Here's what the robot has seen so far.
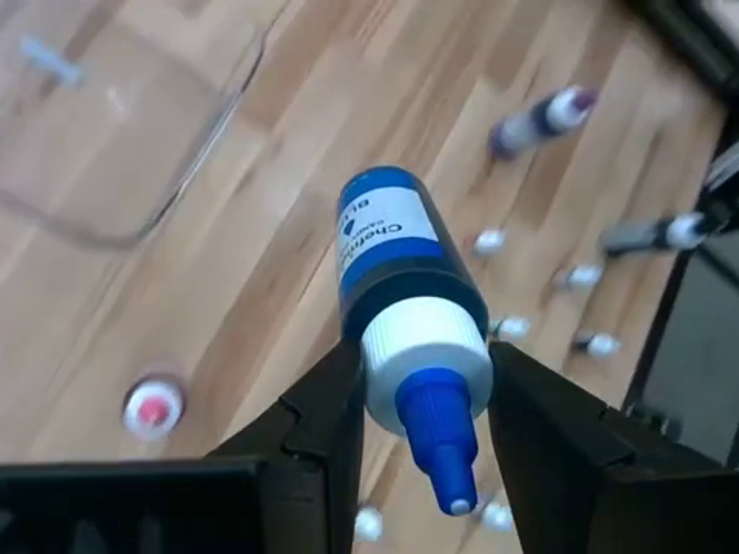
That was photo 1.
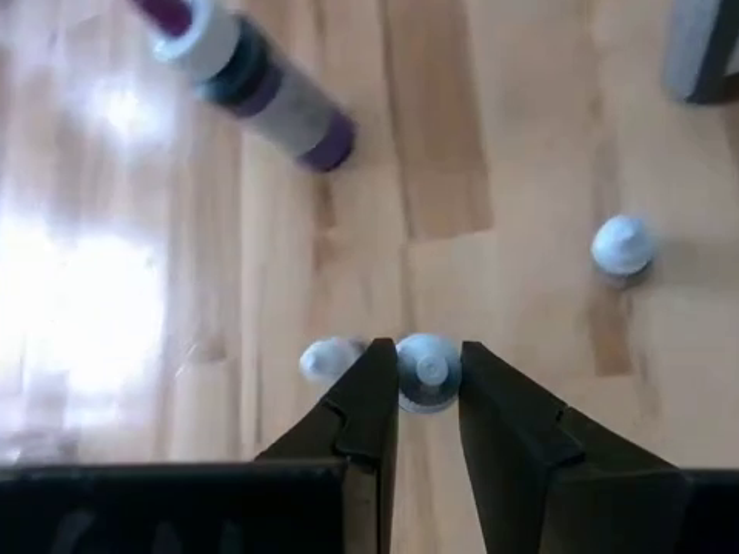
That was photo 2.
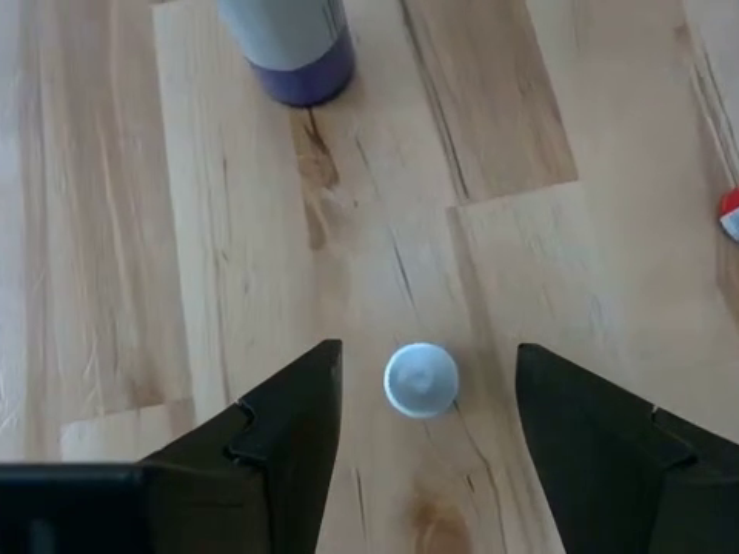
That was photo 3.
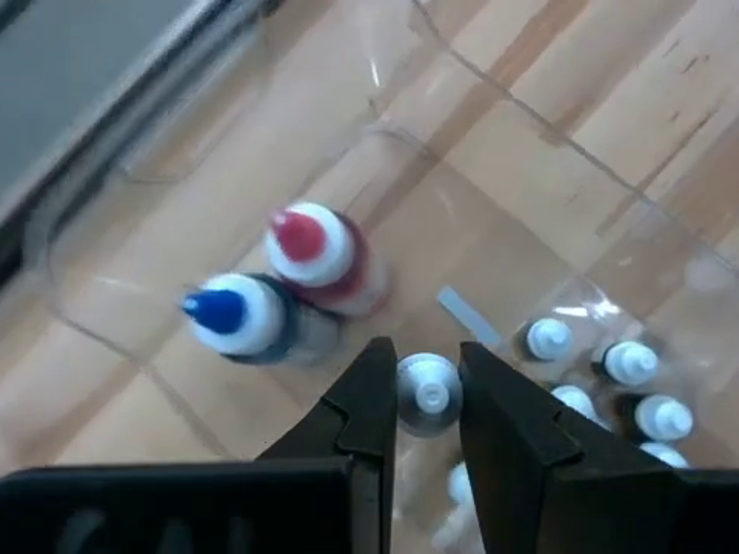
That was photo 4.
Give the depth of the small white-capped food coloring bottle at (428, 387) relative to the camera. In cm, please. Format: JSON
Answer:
{"result_cm": 9.5}
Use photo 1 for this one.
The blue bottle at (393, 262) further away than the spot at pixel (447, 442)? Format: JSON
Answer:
{"result": true}
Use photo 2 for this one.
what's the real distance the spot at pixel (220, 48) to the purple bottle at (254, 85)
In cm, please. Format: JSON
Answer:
{"result_cm": 1.9}
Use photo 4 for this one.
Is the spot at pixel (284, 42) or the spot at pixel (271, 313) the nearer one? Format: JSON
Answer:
{"result": "spot at pixel (271, 313)"}
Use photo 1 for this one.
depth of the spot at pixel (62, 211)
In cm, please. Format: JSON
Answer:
{"result_cm": 35.0}
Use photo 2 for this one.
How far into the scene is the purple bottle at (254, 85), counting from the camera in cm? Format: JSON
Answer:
{"result_cm": 18.8}
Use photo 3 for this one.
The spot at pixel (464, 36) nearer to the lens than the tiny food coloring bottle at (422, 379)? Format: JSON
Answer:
{"result": false}
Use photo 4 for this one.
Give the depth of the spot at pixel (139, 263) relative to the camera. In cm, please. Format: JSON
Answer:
{"result_cm": 28.7}
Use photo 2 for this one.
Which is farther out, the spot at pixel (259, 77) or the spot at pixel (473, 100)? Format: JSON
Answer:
{"result": "spot at pixel (473, 100)"}
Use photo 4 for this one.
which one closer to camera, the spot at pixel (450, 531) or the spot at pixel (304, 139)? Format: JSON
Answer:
{"result": "spot at pixel (450, 531)"}
